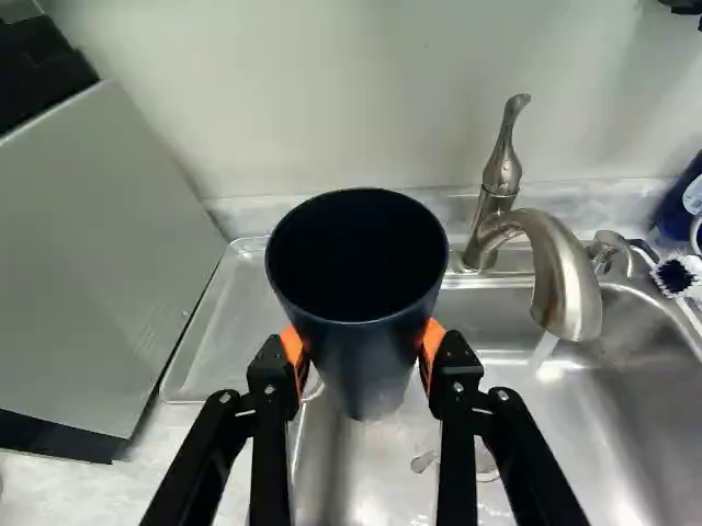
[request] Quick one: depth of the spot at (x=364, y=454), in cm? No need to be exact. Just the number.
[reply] 47
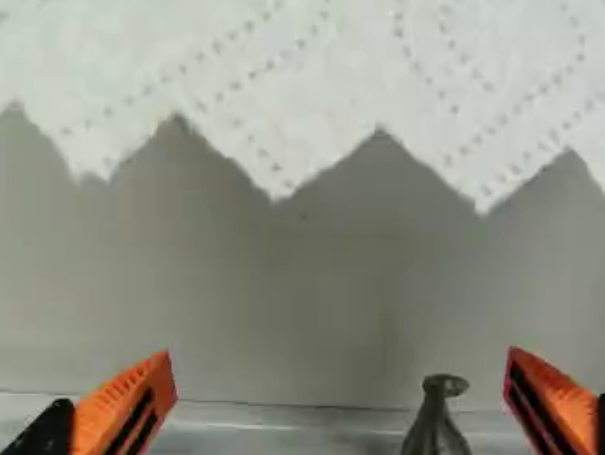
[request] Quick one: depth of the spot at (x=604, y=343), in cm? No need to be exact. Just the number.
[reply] 33
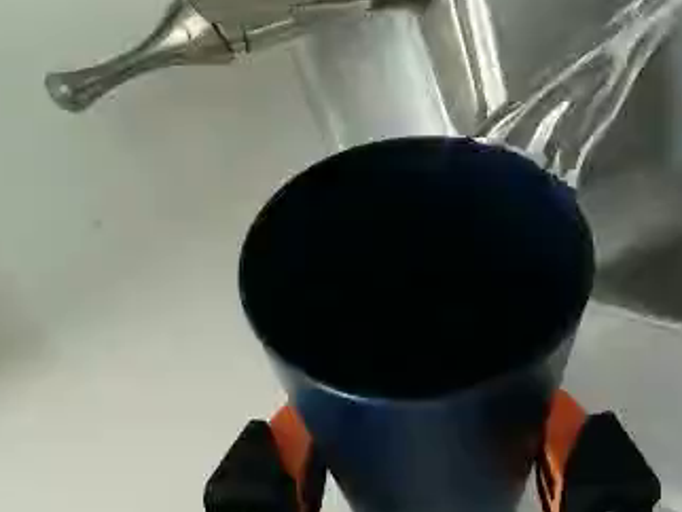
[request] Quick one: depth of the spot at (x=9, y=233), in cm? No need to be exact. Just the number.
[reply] 43
